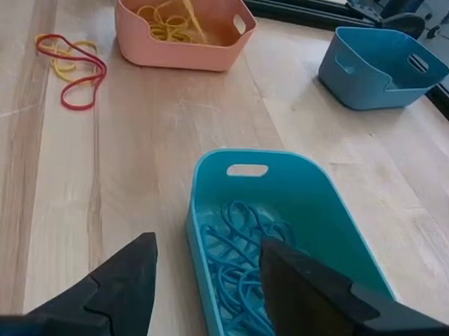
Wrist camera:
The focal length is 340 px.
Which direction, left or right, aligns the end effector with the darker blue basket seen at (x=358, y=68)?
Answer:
Right
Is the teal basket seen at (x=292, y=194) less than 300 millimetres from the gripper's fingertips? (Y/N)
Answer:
Y
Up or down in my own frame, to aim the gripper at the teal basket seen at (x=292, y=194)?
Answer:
Down
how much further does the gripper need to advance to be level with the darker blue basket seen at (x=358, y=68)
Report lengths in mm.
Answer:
321 millimetres
